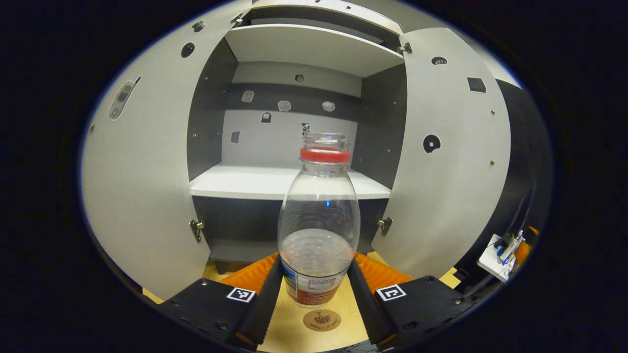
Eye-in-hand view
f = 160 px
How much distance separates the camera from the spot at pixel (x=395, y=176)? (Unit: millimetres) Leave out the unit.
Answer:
354
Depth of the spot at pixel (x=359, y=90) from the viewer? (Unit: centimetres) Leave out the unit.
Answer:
51.0
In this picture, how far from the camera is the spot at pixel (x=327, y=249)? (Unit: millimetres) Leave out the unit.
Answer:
93
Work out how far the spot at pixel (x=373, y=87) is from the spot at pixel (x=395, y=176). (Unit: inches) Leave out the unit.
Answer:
14.2
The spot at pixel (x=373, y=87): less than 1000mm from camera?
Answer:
yep
